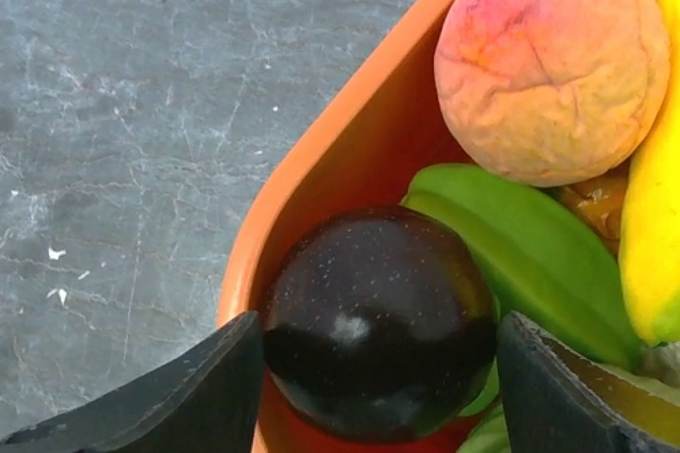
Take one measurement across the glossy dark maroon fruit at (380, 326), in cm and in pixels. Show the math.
Real size ≈ 5.9 cm
Endpoints: (380, 207), (380, 442)
Apparent size = 442 − 207 = 235 px
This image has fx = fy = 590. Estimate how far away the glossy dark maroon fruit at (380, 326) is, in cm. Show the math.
Distance = focal length × real size ÷ apparent size = 590 × 5.9 ÷ 235 = 14.8 cm
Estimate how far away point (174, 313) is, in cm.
33.2
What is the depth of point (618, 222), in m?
0.186
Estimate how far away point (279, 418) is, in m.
0.165
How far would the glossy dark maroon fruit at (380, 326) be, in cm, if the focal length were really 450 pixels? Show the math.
Distance = focal length × real size ÷ apparent size = 450 × 5.9 ÷ 235 = 11.3 cm
